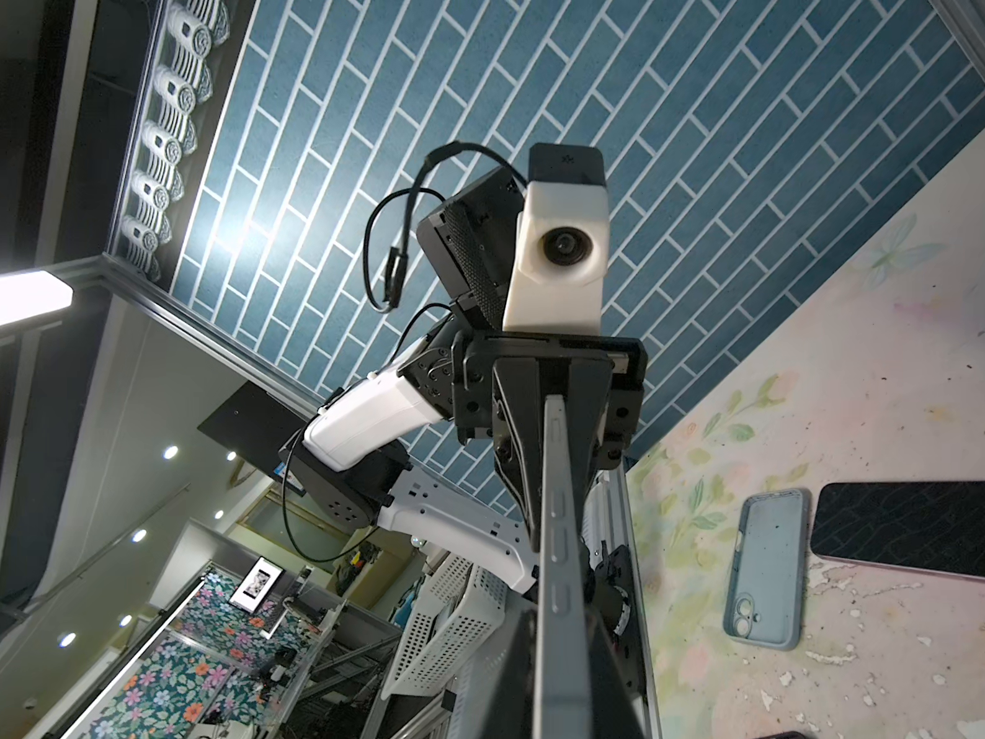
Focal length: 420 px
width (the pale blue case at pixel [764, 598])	3.0 in
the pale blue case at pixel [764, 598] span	5.9 in
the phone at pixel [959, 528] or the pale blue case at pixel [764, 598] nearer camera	the phone
